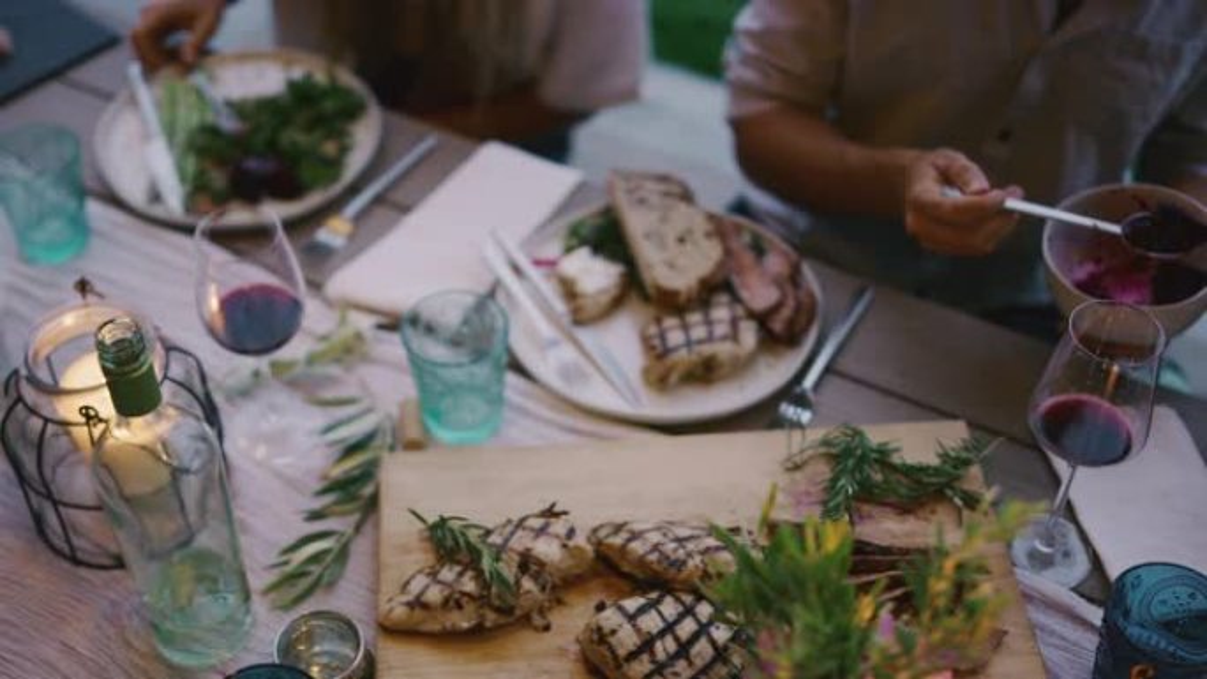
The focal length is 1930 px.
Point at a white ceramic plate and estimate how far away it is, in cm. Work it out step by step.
Pixel: (632, 358)
Opposite edges: (512, 323), (780, 387)
Size in pixels = √((780 − 512)² + (387 − 323)²) = 276 px
True size ≈ 22.8 cm
Depth = focal length × true size / size in pixels = 1930 × 22.8 / 276 = 159.4 cm
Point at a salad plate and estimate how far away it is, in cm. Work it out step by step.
Pixel: (228, 89)
Opposite edges: (97, 159), (380, 110)
Size in pixels = √((380 − 97)² + (159 − 110)²) = 287 px
True size ≈ 27.3 cm
Depth = focal length × true size / size in pixels = 1930 × 27.3 / 287 = 183.6 cm
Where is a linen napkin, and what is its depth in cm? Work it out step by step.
Pixel: (454, 230)
Opposite edges: (336, 300), (558, 164)
Size in pixels = √((558 − 336)² + (300 − 164)²) = 260 px
True size ≈ 23.6 cm
Depth = focal length × true size / size in pixels = 1930 × 23.6 / 260 = 175.2 cm
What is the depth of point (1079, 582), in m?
1.46
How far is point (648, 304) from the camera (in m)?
1.66
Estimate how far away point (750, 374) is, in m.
1.60
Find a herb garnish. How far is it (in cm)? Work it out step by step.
Pixel: (343, 471)
Opposite edges: (314, 591), (346, 316)
Size in pixels = √((346 − 314)² + (591 − 316)²) = 277 px
True size ≈ 21.8 cm
Depth = focal length × true size / size in pixels = 1930 × 21.8 / 277 = 151.9 cm
